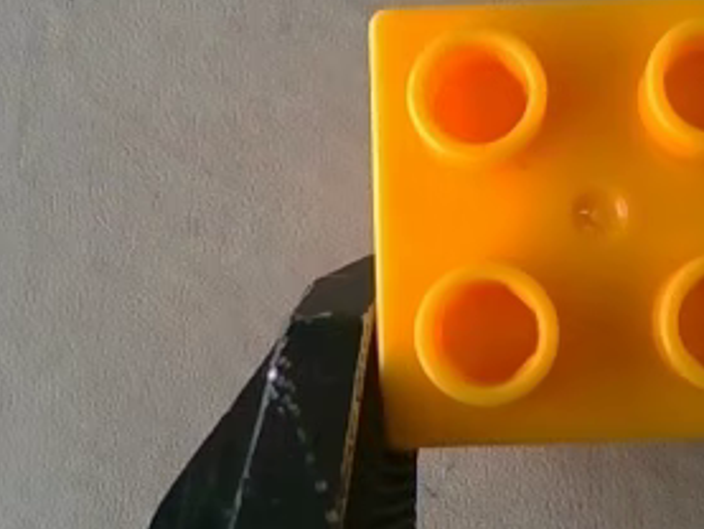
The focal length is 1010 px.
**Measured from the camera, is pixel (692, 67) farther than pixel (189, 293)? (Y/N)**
N.

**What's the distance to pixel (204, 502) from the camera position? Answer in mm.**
Approx. 69 millimeters.

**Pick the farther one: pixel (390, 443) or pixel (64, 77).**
Pixel (64, 77).

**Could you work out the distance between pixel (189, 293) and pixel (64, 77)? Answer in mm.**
Approx. 32 millimeters.

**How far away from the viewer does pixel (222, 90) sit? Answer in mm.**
Approx. 125 millimeters.

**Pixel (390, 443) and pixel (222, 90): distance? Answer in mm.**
Approx. 62 millimeters.

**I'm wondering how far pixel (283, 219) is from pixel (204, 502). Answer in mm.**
Approx. 56 millimeters.

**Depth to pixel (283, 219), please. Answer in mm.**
Approx. 121 millimeters.

